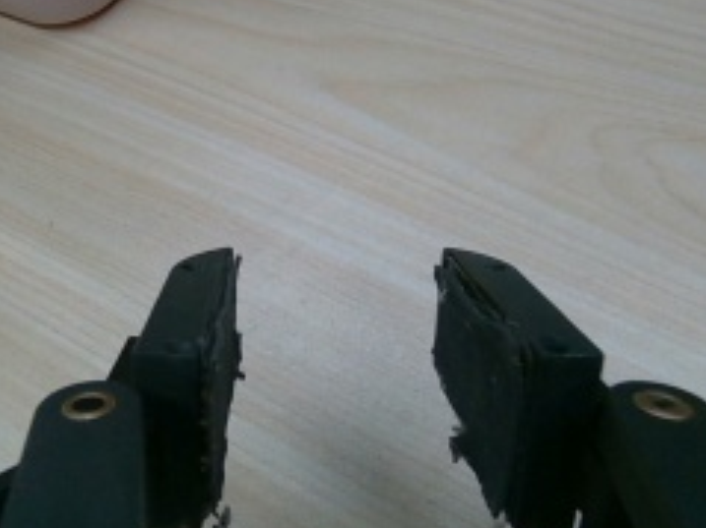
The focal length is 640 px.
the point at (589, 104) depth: 0.187 m
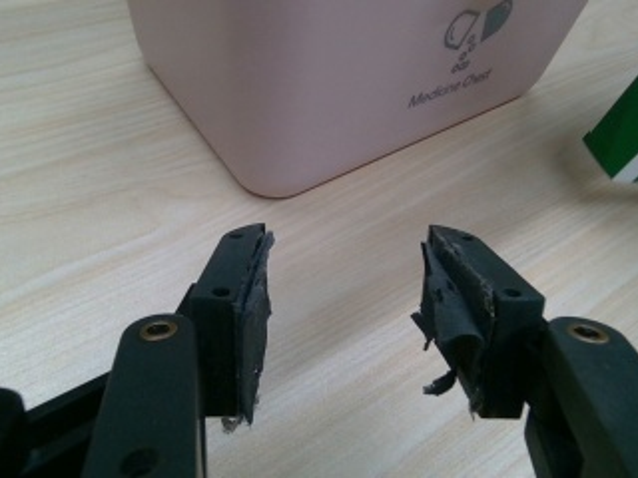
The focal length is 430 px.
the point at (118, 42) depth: 0.257 m
